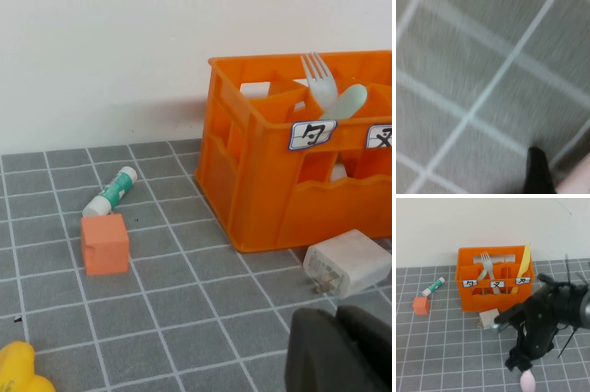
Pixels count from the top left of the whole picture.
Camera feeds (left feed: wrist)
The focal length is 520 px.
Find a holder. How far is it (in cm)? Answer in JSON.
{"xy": [258, 199], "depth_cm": 44.5}
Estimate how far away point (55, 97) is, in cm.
57.1
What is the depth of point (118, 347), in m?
0.390
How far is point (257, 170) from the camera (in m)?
0.427
